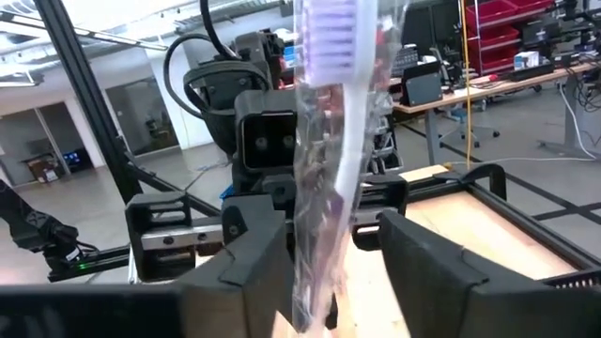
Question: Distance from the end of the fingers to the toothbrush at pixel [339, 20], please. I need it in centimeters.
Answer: Around 6.5 cm.

